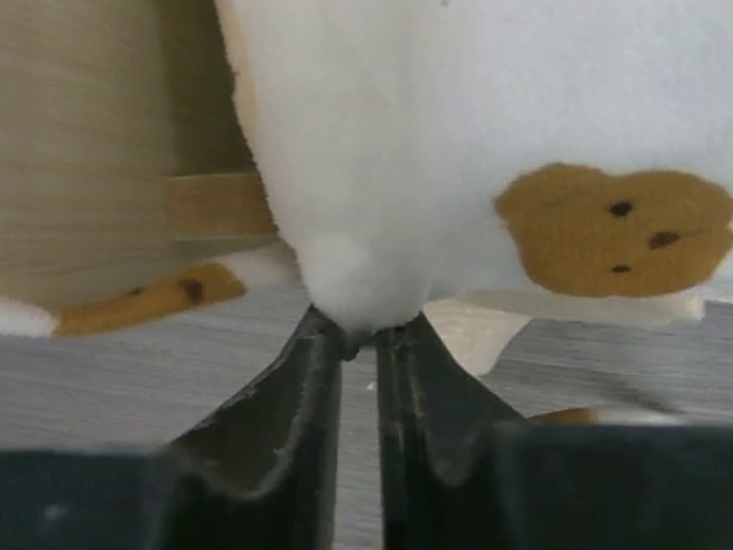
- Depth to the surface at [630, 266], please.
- 4.5 inches.
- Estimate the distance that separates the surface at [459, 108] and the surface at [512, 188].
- 0.6 inches.
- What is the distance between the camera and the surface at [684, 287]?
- 4.6 inches.
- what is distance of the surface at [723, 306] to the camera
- 9.6 inches.
